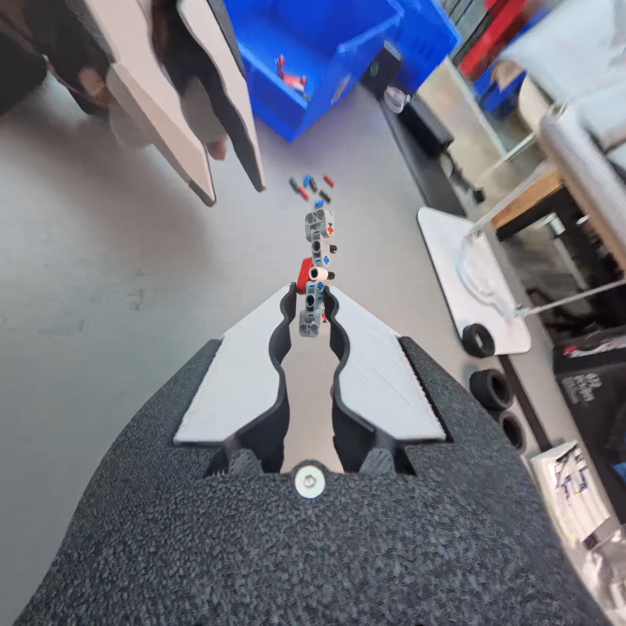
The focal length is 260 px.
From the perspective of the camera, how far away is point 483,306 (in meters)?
0.369

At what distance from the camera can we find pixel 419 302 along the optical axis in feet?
1.030

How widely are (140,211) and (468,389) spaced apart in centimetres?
36.1

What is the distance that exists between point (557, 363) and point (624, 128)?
0.314m

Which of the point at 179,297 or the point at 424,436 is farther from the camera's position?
the point at 179,297

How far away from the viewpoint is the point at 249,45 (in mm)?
356

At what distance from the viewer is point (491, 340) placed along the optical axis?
0.322 metres

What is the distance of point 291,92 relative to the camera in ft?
0.862

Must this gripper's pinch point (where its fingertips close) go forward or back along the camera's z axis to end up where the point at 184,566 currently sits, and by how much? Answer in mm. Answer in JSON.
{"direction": "back", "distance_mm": 111}

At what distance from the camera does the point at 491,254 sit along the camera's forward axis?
17.35 inches

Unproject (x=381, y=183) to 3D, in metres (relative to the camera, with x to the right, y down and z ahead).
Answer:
(0.099, -0.186, 0.377)

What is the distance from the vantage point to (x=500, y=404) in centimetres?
27.5

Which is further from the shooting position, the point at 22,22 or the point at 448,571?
the point at 22,22

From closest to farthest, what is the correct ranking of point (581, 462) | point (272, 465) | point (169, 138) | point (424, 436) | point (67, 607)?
1. point (67, 607)
2. point (424, 436)
3. point (169, 138)
4. point (272, 465)
5. point (581, 462)

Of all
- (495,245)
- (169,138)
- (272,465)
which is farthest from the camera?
(495,245)

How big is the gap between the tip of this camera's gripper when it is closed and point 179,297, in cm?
10.4

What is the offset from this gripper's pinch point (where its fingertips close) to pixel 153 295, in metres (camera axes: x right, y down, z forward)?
(-0.111, 0.002, 0.030)

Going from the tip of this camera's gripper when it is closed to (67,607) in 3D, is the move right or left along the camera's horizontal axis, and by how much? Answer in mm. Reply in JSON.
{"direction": "left", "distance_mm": 36}

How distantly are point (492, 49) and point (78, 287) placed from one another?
5.690 meters

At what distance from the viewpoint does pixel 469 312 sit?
0.347m

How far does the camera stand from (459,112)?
312.4 centimetres

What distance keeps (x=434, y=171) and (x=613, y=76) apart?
0.253 meters

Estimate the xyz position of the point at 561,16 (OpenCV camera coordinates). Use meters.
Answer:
(0.259, -0.309, 0.274)

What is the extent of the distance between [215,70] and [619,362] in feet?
1.726

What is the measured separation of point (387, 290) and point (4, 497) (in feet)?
1.004

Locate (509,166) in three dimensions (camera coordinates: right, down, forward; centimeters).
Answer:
(239.0, -177.9, 319.5)

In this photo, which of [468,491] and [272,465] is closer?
[468,491]
